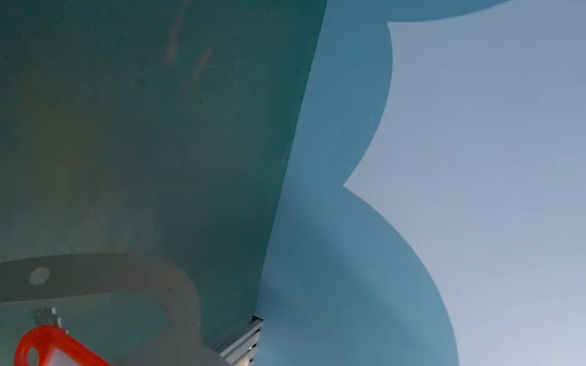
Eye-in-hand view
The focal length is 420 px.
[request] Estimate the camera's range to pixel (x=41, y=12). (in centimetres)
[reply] 21.4 cm.
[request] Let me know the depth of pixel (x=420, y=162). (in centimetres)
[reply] 65.1 cm.
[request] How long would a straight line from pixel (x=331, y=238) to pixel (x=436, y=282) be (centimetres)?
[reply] 15.4 cm.
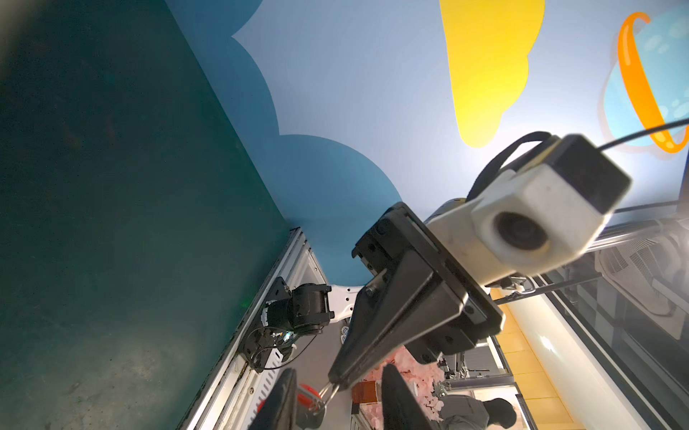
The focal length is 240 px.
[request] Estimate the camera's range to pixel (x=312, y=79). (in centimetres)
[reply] 55.7 cm.
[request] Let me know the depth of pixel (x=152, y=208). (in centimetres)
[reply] 34.9 cm.
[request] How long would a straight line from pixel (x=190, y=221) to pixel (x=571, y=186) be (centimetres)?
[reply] 45.8 cm.
